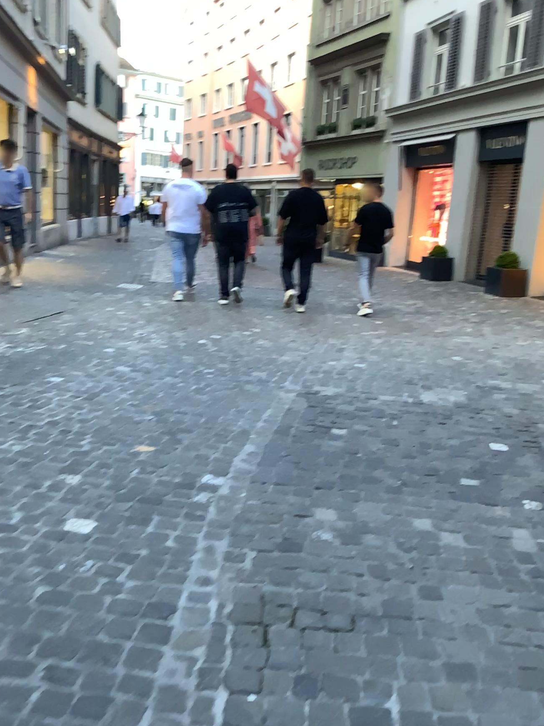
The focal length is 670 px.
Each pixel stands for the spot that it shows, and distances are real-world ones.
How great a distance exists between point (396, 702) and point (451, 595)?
23.4 inches

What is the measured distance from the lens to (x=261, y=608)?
7.07 ft

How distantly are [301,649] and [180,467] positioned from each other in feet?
4.70

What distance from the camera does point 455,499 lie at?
3.05 metres

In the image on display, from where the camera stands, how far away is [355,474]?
3297 mm

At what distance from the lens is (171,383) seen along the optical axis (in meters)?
4.70

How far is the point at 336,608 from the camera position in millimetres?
2167

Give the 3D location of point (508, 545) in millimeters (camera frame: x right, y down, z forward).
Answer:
(928, 719, 2631)

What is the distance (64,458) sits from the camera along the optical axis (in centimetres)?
321

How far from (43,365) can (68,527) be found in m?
2.49

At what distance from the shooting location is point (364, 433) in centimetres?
390

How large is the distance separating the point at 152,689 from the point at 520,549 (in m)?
1.54

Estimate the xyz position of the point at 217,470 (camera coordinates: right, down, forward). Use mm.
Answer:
(-262, 524, 3245)

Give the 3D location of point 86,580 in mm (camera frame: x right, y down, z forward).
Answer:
(-611, 717, 2229)

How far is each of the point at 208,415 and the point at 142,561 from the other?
1765 mm

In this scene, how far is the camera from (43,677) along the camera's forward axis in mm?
1779

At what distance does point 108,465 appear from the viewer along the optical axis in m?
3.19

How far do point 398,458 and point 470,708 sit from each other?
6.03 feet
